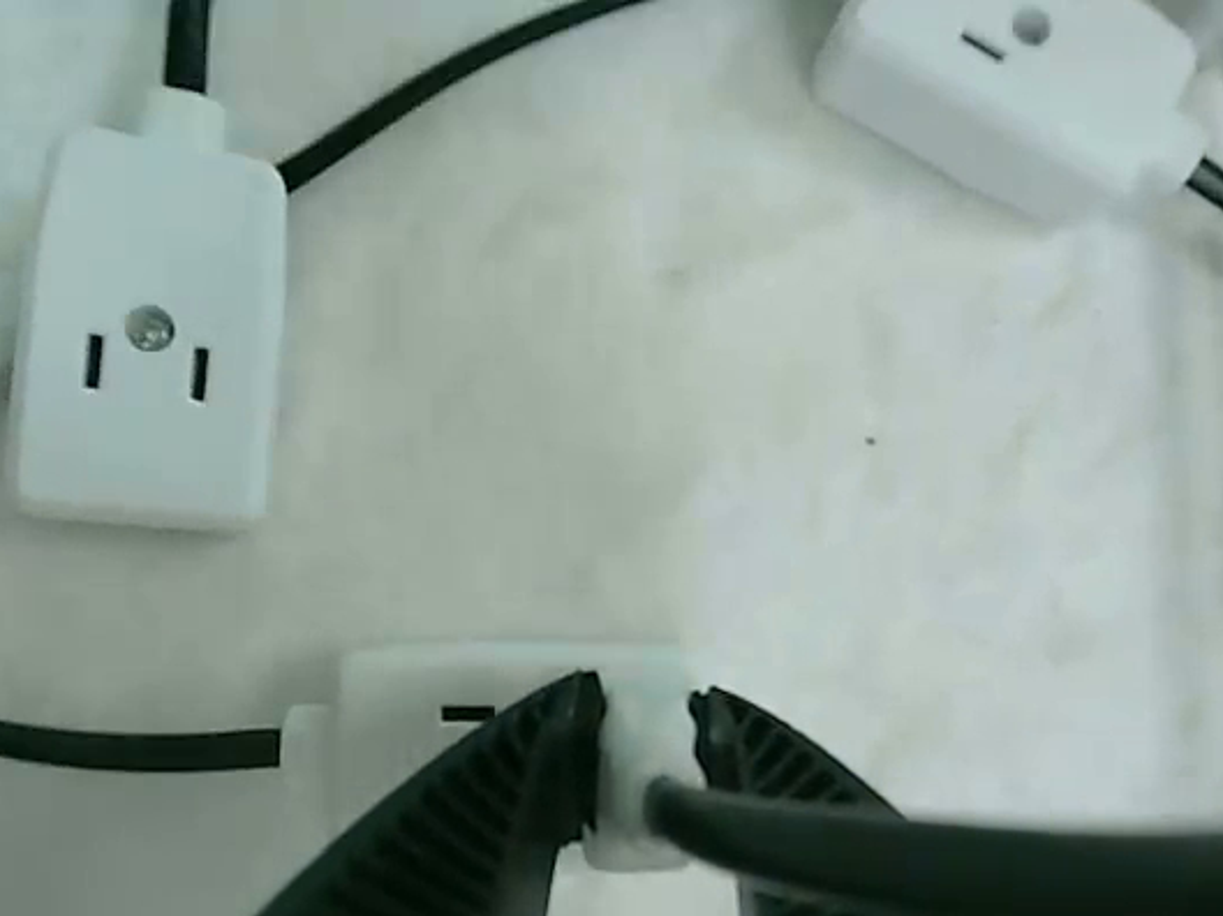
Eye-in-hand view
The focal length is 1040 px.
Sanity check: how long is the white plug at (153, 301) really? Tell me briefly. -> It's 5.9 centimetres long.
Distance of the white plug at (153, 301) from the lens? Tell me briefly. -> 12.9 centimetres from the camera.
